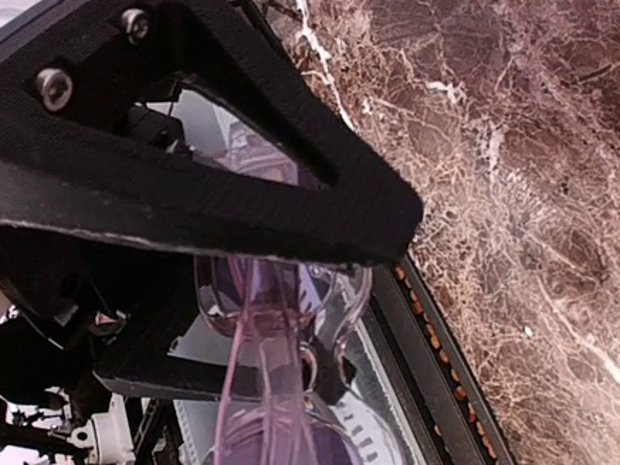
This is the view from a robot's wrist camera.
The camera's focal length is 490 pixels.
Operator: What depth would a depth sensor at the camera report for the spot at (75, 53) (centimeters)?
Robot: Approx. 7.4 cm
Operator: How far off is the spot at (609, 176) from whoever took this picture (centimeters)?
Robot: Approx. 17.6 cm
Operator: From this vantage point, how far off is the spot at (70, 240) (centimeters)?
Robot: Approx. 11.3 cm
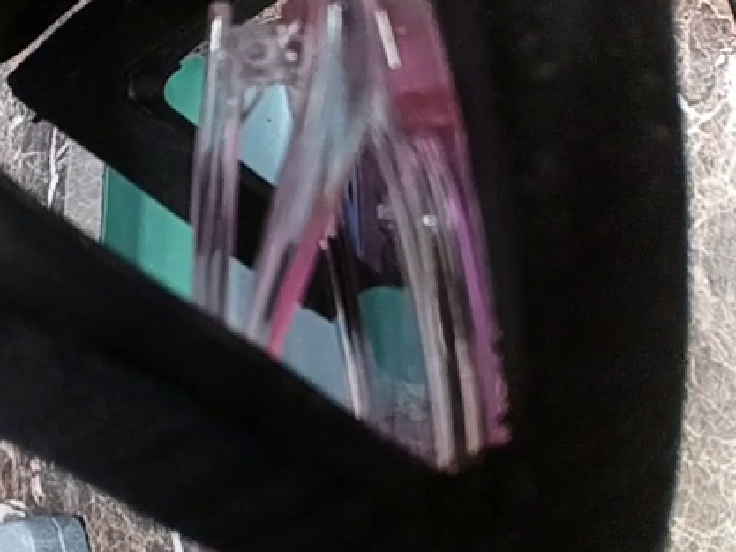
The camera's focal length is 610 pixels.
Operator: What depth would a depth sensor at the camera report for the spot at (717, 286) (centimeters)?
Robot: Approx. 16.8 cm
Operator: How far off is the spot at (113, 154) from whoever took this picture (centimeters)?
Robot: Approx. 8.2 cm
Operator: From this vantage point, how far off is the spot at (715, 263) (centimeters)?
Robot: Approx. 16.8 cm
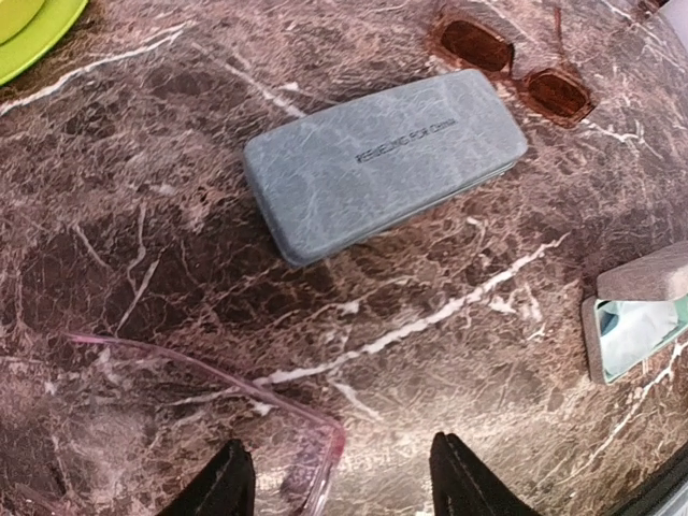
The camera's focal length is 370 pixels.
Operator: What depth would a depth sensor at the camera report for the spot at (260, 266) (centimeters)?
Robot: Approx. 19.1 cm
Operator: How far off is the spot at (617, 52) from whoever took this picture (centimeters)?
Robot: Approx. 30.8 cm
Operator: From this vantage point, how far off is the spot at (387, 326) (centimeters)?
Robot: Approx. 19.8 cm
